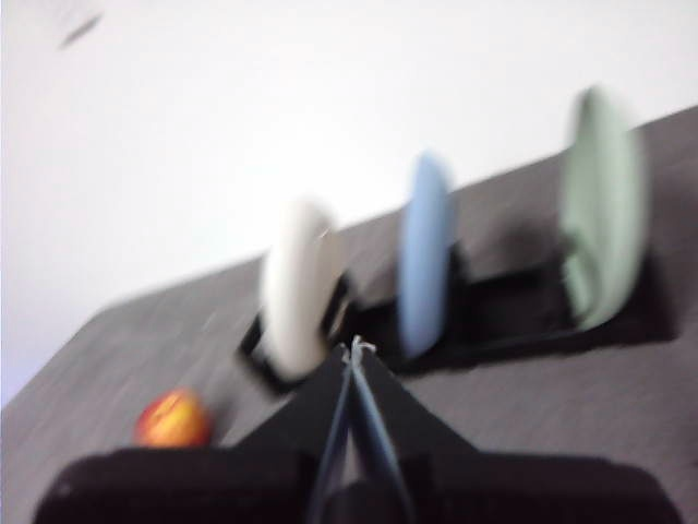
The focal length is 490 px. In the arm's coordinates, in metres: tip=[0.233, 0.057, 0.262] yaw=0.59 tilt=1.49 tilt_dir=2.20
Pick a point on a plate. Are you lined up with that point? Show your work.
Plate: at (299, 286)
Going straight down, the gripper lands: below the image
Offset right in the image ≈ -0.103 m
Offset up in the image ≈ 0.282 m
Image right, in the arm's axes = (cos(yaw), sin(yaw)) = (cos(0.59), sin(0.59)) = (0.831, 0.556)
Image up, in the arm's axes = (-sin(yaw), cos(yaw)) = (-0.556, 0.831)
Move = offset right × image right + offset up × image up = -0.103 × (0.831, 0.556) + 0.282 × (-0.556, 0.831) = (-0.242, 0.177) m
Target = tip + move = (0.233, 0.057) + (-0.242, 0.177) = (-0.009, 0.234) m
Distance to move = √((-0.242)² + 0.177²) = 0.300 m
Lined up (within 0.02 m)? 0.300 ≥ 0.02, so no
